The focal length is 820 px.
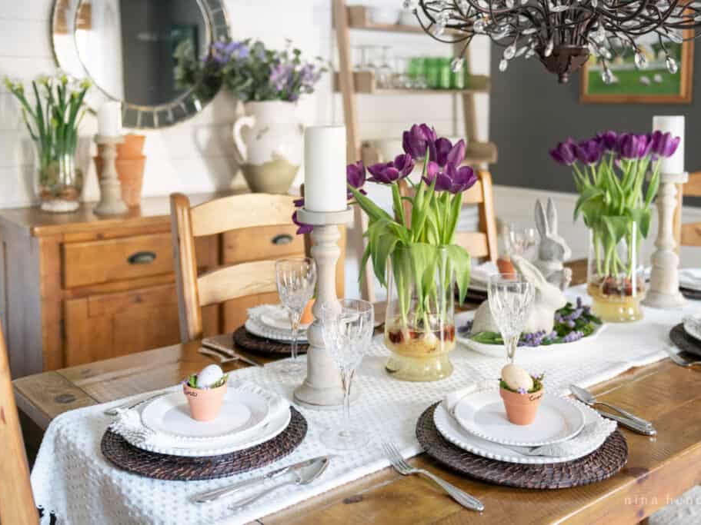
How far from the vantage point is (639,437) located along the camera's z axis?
1.18 m

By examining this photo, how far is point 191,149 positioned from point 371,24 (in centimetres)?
94

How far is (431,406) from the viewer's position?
1246 mm

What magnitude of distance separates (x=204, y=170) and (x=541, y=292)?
2.06 metres

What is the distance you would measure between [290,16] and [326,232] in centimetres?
239

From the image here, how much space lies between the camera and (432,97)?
4057 mm

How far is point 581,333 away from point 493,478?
64 cm

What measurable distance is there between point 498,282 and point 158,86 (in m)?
2.18

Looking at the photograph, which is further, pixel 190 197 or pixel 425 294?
pixel 190 197

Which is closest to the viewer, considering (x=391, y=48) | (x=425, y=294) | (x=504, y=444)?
(x=504, y=444)

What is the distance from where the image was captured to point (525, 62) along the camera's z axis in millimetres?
4105

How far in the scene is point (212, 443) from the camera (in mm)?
1104

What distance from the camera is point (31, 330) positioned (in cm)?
270

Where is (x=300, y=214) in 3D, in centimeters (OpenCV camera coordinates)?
(-8, -8, 131)

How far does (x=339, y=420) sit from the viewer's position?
125 cm

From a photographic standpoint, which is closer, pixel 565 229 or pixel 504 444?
pixel 504 444

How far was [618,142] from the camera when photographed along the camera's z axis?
171cm

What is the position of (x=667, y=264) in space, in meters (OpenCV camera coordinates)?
(0.72, 0.00, 1.87)

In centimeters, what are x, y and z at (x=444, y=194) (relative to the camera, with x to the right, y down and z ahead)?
(15, -11, 134)

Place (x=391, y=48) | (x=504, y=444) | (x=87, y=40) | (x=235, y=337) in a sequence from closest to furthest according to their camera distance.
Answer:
(x=504, y=444), (x=235, y=337), (x=87, y=40), (x=391, y=48)

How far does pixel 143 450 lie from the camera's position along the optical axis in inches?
43.7

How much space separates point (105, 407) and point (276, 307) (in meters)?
0.55
